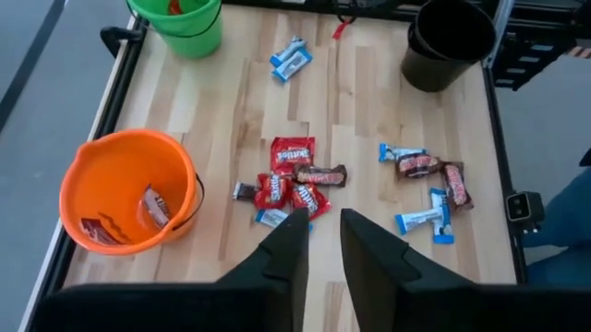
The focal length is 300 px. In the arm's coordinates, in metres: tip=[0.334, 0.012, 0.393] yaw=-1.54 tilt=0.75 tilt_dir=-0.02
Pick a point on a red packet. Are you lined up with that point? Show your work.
Red packet: pixel (292, 148)
Where the gripper would land, going straight down: (294, 277)
Offset right in the picture ≈ -0.005 m
Offset up in the picture ≈ 0.220 m
Picture right, in the arm's axes = (cos(yaw), sin(yaw)) = (cos(-1.54), sin(-1.54)) = (0.031, -1.000)
Picture up, in the arm's axes = (-sin(yaw), cos(yaw)) = (1.000, 0.031)
Move = offset right × picture right + offset up × picture up = -0.005 × (0.031, -1.000) + 0.220 × (1.000, 0.031) = (0.220, 0.012) m
New position = tip + move = (0.334, 0.012) + (0.220, 0.012) = (0.554, 0.024) m
Length of the move = √(0.220² + 0.012²) = 0.220 m
Lined up (within 0.02 m)? 0.220 ≥ 0.02, so no
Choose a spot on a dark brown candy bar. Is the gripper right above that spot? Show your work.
Dark brown candy bar: pixel (308, 174)
Where the gripper would land, going straight down: (294, 277)
Offset right in the picture ≈ 0.023 m
Offset up in the picture ≈ 0.167 m
Picture right, in the arm's axes = (cos(yaw), sin(yaw)) = (cos(-1.54), sin(-1.54)) = (0.031, -1.000)
Picture up, in the arm's axes = (-sin(yaw), cos(yaw)) = (1.000, 0.031)
Move = offset right × picture right + offset up × picture up = 0.023 × (0.031, -1.000) + 0.167 × (1.000, 0.031) = (0.168, -0.018) m
New position = tip + move = (0.334, 0.012) + (0.168, -0.018) = (0.502, -0.006) m
Length of the move = √(0.168² + (-0.018)²) = 0.169 m
Lined up (within 0.02 m)? 0.169 ≥ 0.02, so no
